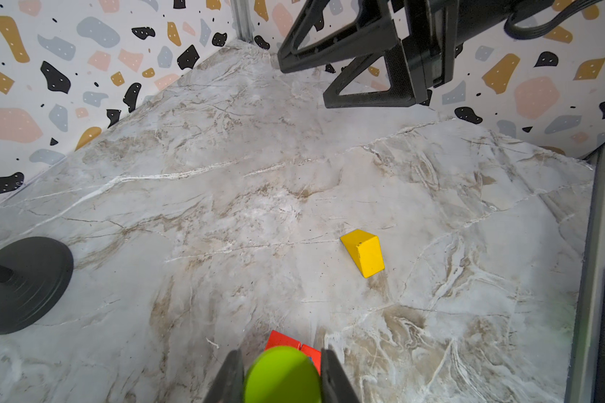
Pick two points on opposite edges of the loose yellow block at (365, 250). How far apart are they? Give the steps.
Actual span: about 3.6 cm
Edges: (352, 259), (379, 242)
Apparent span = sqrt((379 - 352)^2 + (259 - 242)^2) = 32 px
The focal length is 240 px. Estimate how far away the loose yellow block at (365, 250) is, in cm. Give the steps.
Depth = focal length * actual span / apparent span = 240 * 3.6 / 32 = 27.0 cm
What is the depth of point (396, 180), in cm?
36.0
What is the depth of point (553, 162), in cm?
36.3
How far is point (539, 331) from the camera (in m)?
0.26
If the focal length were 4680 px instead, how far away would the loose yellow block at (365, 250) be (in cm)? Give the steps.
Depth = focal length * actual span / apparent span = 4680 * 3.6 / 32 = 526.5 cm
